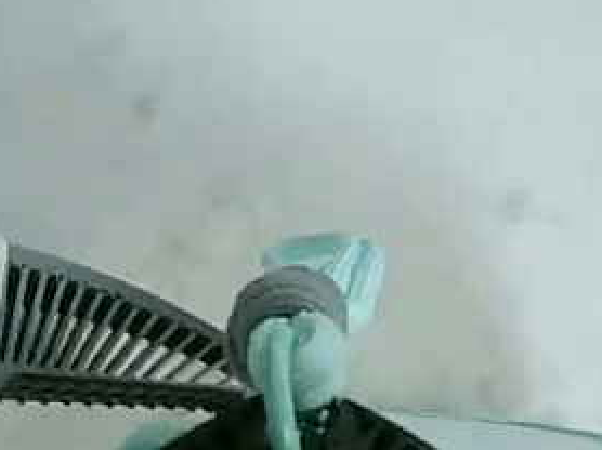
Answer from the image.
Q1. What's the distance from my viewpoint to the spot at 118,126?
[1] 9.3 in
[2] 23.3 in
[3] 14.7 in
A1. [3]

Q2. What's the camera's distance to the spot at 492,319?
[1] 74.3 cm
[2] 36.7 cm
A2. [2]

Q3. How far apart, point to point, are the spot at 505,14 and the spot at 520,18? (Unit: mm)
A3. 7 mm

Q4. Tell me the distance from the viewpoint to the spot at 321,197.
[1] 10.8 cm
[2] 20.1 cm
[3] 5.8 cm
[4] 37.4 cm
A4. [4]

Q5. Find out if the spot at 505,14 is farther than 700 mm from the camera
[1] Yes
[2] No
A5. [2]

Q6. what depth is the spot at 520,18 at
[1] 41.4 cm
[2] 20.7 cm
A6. [1]

